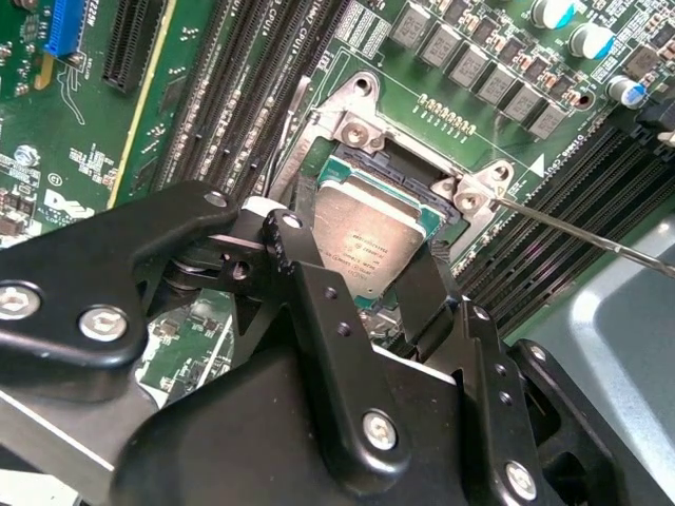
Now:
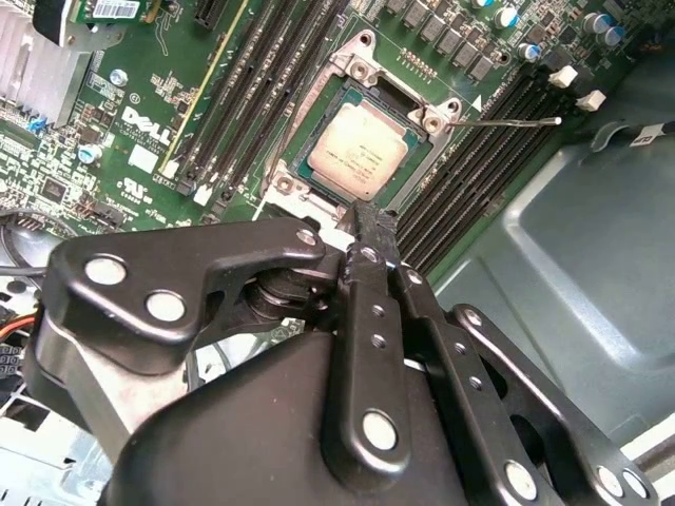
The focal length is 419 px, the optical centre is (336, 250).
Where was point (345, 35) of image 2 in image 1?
[332, 81]
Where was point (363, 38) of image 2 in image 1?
[360, 83]
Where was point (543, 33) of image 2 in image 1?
[655, 59]
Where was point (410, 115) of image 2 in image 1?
[436, 187]
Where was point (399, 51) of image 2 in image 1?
[416, 99]
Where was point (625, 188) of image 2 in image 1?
out of view
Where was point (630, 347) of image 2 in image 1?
out of view
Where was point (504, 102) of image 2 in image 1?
[581, 166]
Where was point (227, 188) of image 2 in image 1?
hidden
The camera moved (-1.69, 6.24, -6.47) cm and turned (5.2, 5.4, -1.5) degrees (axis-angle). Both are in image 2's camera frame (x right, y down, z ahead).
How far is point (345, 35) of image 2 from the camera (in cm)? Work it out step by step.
Match in image 1: (332, 81)
Lens distortion: small
Corrected for the turn = (332, 81) rotated by (-5.2, -5.4, 1.5) degrees = (297, 123)
Parallax in y = 123 - 35 = 88 px
Pixels from centre = 123 - 250 = -127 px
Depth = (focal length * move down - pixels from centre * move ahead) / parallax = (419 * 6.24 - (-127) * (-6.47)) / 88 = (2614.56 - 821.69) / 88 = 1792.87 / 88 = 20.4 cm
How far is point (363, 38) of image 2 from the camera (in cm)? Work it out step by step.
Match in image 1: (360, 83)
Lens distortion: small
Corrected for the turn = (360, 83) rotated by (-5.2, -5.4, 1.5) degrees = (324, 126)
Parallax in y = 126 - 38 = 88 px
Pixels from centre = 126 - 250 = -124 px
Depth = (focal length * move down - pixels from centre * move ahead) / parallax = (419 * 6.24 - (-124) * (-6.47)) / 88 = (2614.56 - 802.28) / 88 = 1812.28 / 88 = 20.6 cm
